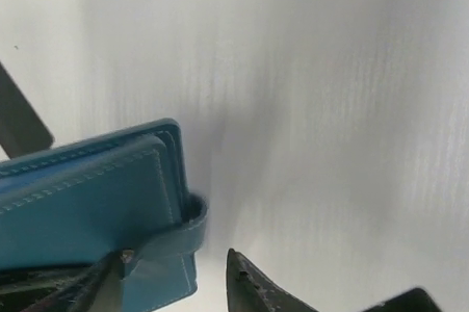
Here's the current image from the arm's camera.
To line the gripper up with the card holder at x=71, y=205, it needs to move 3.1 centimeters left.
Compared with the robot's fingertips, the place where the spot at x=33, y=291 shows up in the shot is lower.
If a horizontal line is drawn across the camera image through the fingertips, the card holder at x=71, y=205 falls above it.
